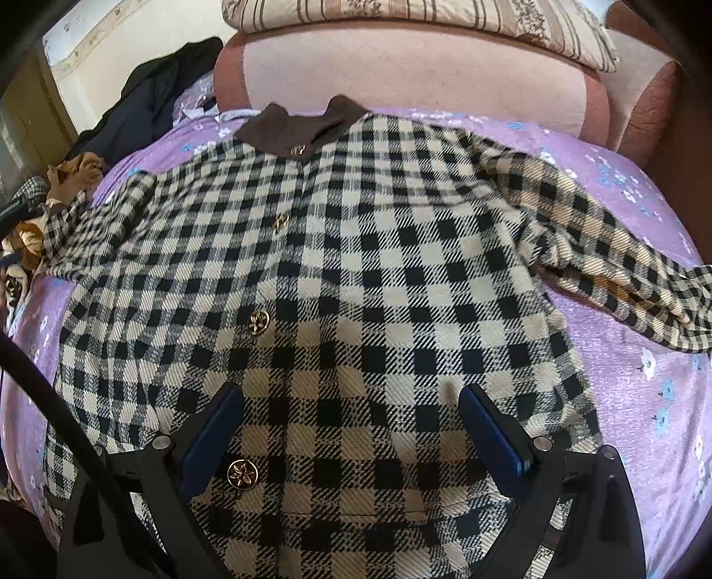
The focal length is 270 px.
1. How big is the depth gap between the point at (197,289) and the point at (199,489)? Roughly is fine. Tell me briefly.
Something like 11 cm.
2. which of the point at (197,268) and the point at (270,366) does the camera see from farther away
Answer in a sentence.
The point at (197,268) sits farther back.
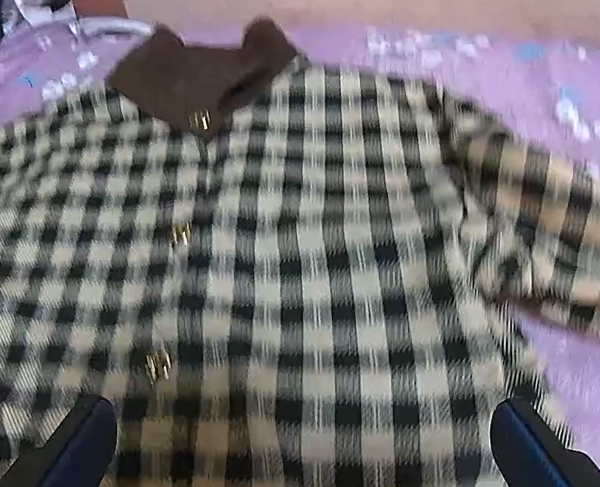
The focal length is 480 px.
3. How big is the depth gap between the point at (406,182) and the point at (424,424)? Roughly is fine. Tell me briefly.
Something like 10 cm.
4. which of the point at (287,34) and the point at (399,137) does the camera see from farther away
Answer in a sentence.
The point at (287,34) sits farther back.
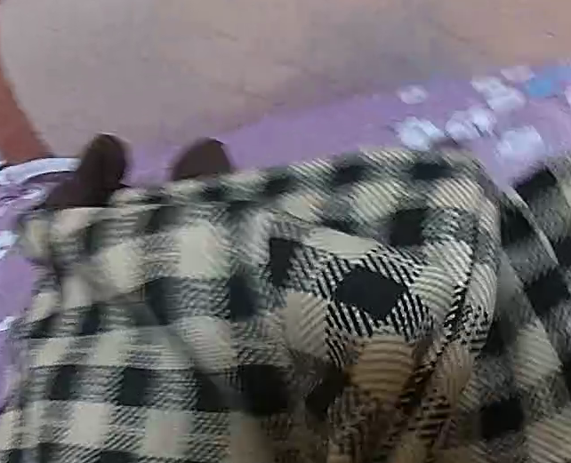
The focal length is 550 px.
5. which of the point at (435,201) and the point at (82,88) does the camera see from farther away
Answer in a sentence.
The point at (82,88) sits farther back.
